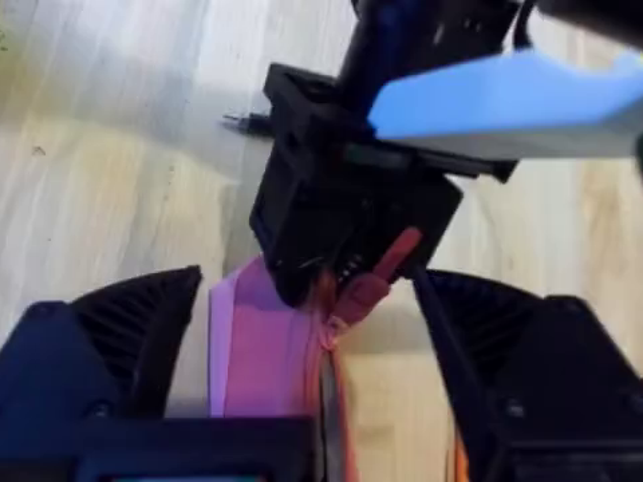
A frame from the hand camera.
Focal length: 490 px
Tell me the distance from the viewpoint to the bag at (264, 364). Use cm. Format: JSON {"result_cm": 26.3}
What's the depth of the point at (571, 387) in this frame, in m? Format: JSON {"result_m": 0.120}
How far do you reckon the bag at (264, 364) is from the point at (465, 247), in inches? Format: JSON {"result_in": 8.5}
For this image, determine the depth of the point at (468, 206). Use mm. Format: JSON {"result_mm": 417}
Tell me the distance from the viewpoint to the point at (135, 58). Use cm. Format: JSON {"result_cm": 34.3}
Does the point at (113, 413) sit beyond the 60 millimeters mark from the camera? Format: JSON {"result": true}
